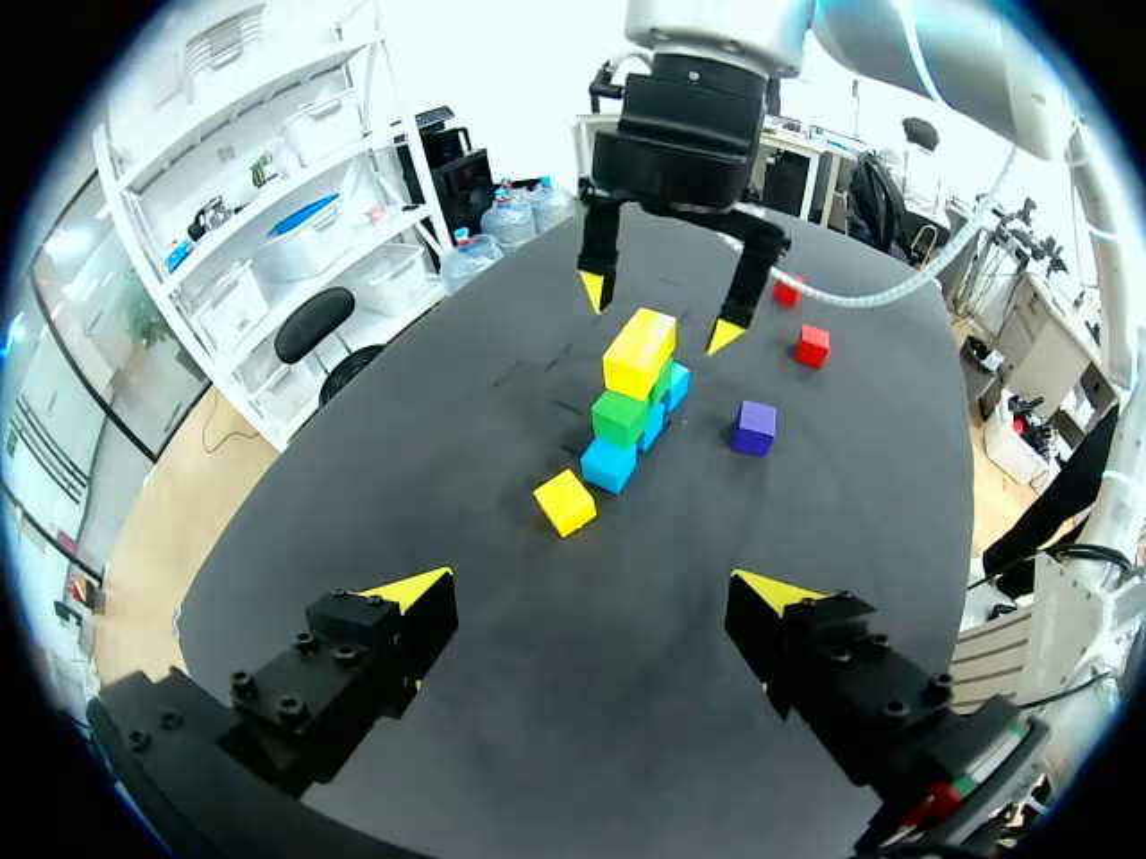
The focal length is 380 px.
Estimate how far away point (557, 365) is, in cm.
36.9
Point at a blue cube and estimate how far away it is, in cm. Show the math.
Location: (606, 464)
Opposite edges: (586, 451), (631, 474)
Size in pixels = √((631 - 586)² + (474 - 451)²) = 51 px
Physical size ≈ 3.6 cm
Distance from the camera = focal length · physical size / size in pixels = 380 · 3.6 / 51 = 26.8 cm
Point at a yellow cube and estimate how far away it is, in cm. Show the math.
Location: (566, 501)
Opposite edges: (552, 480), (581, 525)
Size in pixels = √((581 - 552)² + (525 - 480)²) = 54 px
Physical size ≈ 3.7 cm
Distance from the camera = focal length · physical size / size in pixels = 380 · 3.7 / 54 = 26.0 cm
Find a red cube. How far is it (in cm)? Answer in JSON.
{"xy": [813, 348], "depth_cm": 32.5}
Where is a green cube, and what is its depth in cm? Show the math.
Location: (618, 416)
Opposite edges: (592, 411), (641, 427)
Size in pixels = √((641 - 592)² + (427 - 411)²) = 52 px
Physical size ≈ 3.5 cm
Distance from the camera = focal length · physical size / size in pixels = 380 · 3.5 / 52 = 25.6 cm
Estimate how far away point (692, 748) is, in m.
0.169
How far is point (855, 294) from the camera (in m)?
0.423
